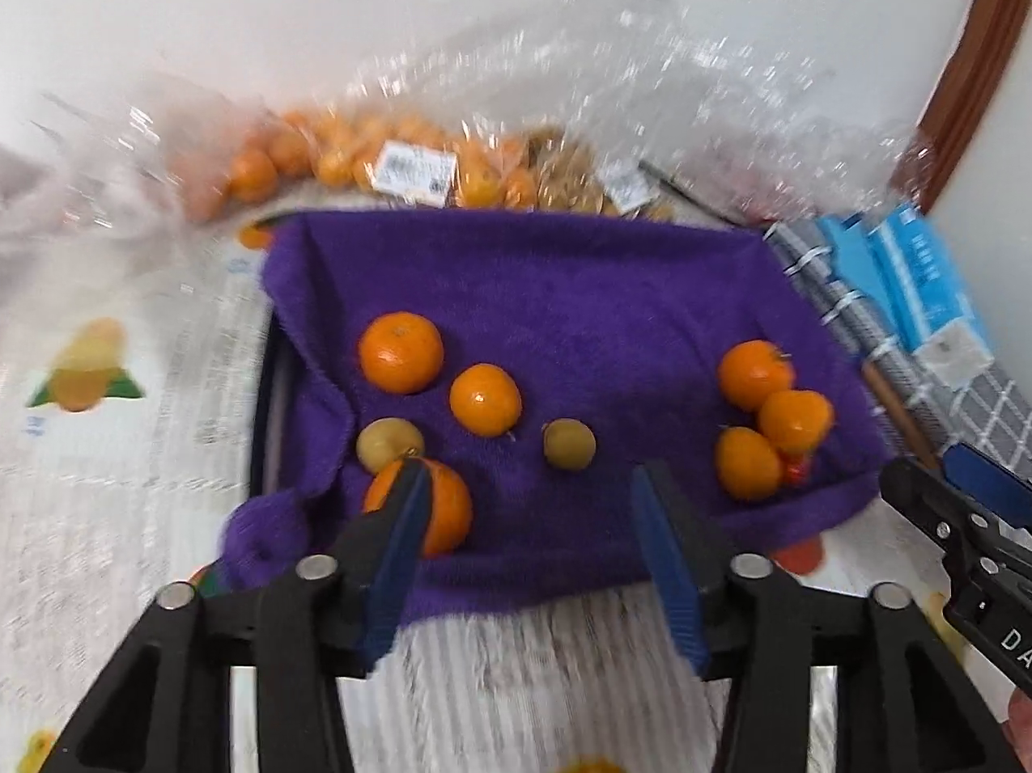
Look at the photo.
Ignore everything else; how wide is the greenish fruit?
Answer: 0.9 inches
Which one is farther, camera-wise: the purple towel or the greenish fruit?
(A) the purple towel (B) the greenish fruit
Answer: A
